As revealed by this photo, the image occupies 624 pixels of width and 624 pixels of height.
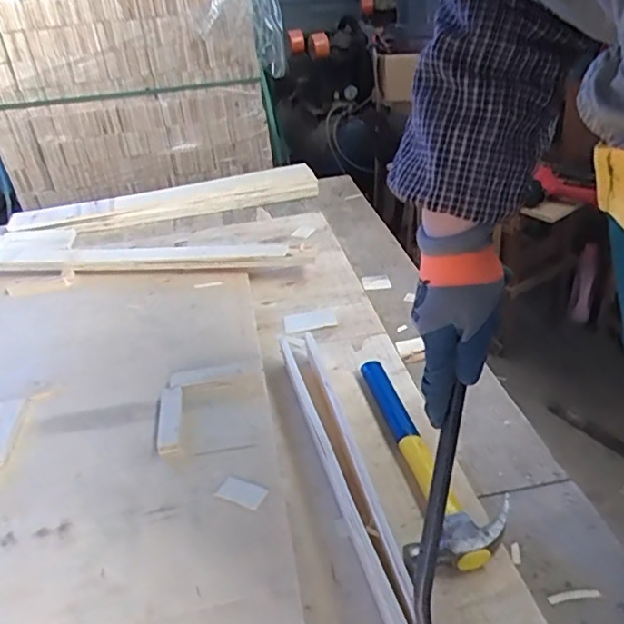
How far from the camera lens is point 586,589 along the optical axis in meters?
0.55

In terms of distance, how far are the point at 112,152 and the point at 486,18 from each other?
1.92m

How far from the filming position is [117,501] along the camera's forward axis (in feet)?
2.04

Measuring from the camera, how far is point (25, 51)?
175.4 centimetres

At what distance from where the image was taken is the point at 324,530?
609 mm

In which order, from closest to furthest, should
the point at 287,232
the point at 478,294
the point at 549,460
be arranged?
the point at 478,294 < the point at 549,460 < the point at 287,232

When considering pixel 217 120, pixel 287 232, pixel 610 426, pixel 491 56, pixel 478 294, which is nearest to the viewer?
pixel 491 56

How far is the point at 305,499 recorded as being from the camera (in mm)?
647

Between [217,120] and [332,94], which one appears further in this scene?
[332,94]

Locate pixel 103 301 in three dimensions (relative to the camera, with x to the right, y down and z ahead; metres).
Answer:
(-0.379, -0.020, 1.018)

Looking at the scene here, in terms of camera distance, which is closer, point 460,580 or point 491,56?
point 491,56

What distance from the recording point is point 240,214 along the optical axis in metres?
1.41

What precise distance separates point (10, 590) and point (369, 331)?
0.60 meters

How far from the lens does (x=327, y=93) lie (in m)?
2.74

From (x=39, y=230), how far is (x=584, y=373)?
5.109ft

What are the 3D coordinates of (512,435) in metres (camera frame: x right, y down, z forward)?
(0.263, 0.162, 0.740)

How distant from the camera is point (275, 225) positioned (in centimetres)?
132.1

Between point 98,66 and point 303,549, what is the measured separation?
1.83 metres

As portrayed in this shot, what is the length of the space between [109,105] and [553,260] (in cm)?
159.4

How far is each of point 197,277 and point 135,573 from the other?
60.8 cm

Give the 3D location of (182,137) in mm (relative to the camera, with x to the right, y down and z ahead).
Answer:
(-482, -647, 2092)

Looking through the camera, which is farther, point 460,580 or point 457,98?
point 460,580

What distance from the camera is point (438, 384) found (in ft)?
1.46
